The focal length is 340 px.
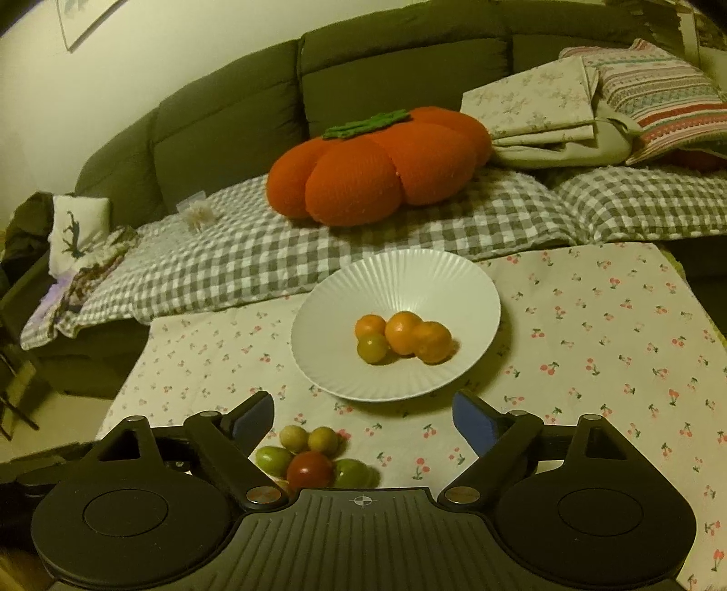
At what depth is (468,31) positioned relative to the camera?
618 millimetres

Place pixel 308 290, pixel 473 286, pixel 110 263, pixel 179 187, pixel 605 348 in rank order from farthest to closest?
pixel 179 187 → pixel 110 263 → pixel 308 290 → pixel 473 286 → pixel 605 348

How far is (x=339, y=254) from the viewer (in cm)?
45.3

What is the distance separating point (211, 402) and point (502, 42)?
1001 millimetres

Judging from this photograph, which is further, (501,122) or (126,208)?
(126,208)

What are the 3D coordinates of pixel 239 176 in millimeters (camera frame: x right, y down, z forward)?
(-378, -412, 906)

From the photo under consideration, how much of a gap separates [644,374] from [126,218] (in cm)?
143.8

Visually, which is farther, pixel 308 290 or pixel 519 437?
pixel 308 290

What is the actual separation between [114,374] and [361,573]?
0.995m

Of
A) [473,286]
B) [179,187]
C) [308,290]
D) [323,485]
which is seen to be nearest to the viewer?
[323,485]

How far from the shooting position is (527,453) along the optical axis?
0.074m

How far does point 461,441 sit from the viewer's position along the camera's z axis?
0.250 m

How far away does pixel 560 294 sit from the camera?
0.338 m

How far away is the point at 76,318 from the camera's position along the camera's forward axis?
629mm

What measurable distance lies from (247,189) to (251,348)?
1.854ft

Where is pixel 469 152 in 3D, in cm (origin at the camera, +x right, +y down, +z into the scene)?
(13.7, -21.3, 39.7)

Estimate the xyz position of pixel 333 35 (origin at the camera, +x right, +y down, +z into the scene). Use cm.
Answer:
(-9.3, -80.8, 73.2)

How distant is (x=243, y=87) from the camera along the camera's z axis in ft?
2.658

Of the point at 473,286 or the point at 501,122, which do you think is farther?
the point at 501,122

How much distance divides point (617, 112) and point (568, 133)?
0.388 ft

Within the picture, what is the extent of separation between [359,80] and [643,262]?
79.9 cm

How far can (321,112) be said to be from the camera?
0.821 m

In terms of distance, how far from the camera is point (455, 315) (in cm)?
33.8
